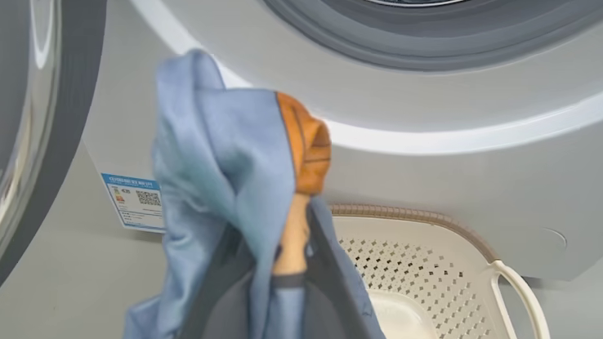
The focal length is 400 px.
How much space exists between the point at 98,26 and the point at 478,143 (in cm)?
31.4

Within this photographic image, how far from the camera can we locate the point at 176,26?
0.290m

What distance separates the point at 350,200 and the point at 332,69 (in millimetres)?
160

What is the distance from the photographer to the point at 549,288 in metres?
0.569

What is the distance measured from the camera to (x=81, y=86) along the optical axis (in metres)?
0.229

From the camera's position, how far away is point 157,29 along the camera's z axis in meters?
0.277

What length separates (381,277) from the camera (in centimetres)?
46.0

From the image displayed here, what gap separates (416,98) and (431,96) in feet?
0.038

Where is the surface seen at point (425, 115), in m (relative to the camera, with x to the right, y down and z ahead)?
(0.103, -0.046, 0.344)

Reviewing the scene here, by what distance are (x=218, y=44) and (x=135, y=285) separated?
1.085 feet

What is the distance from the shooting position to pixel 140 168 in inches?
16.17

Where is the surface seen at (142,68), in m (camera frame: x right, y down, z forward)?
(-0.128, -0.081, 0.306)

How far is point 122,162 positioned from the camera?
40.8 centimetres

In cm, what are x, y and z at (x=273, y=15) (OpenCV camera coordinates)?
(-2.1, -11.6, 29.1)

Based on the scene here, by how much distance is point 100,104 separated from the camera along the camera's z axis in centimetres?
34.4

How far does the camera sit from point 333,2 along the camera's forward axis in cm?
28.6
